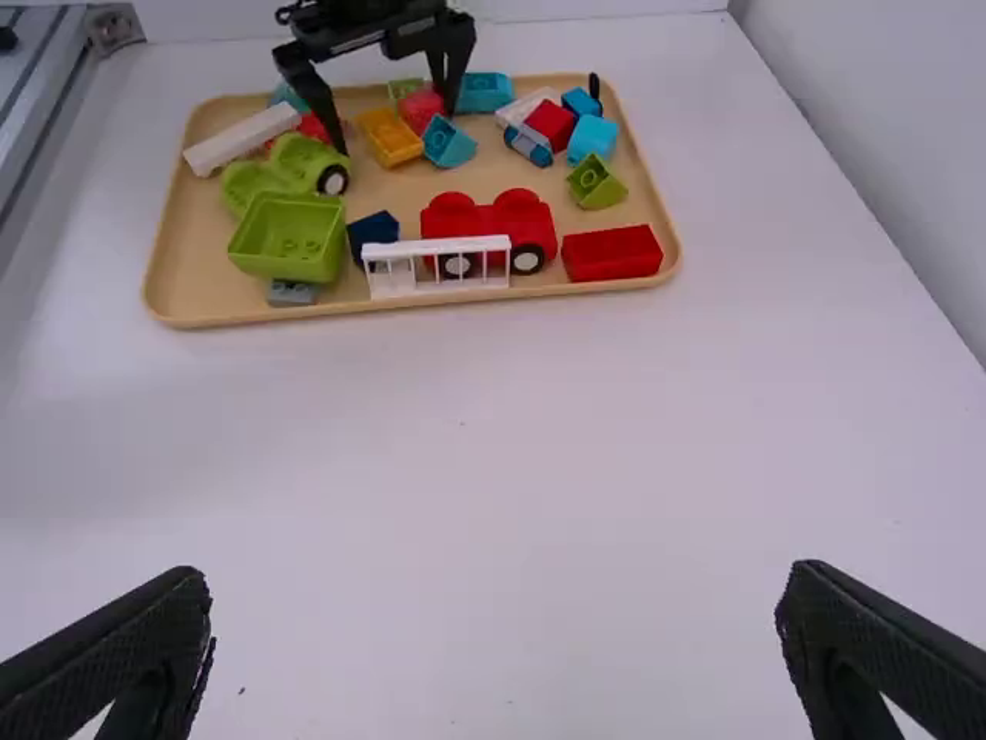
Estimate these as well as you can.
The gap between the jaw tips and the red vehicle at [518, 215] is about 0.366 m.
